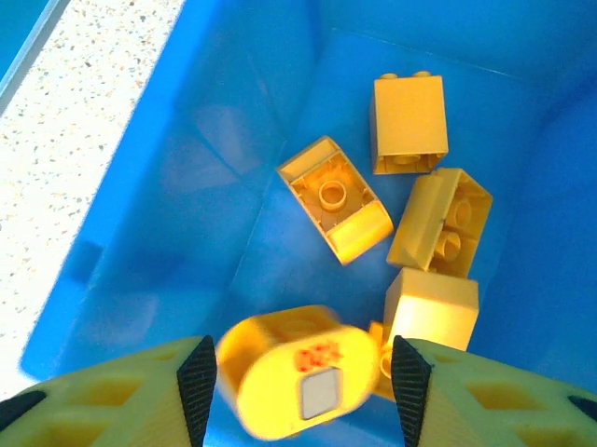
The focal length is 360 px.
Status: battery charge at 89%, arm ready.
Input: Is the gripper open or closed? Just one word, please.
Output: Open
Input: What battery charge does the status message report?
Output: The battery charge is reported as 89%.
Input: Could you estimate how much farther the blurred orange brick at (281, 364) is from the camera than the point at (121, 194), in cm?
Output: ~3.7 centimetres
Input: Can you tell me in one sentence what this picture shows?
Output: Several yellow-orange toy bricks lie in a blue bin on a speckled surface, with gripper fingers reaching in around a blurry yellow-orange object near the bottom.
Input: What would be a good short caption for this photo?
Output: Toy bricks in a blue bin
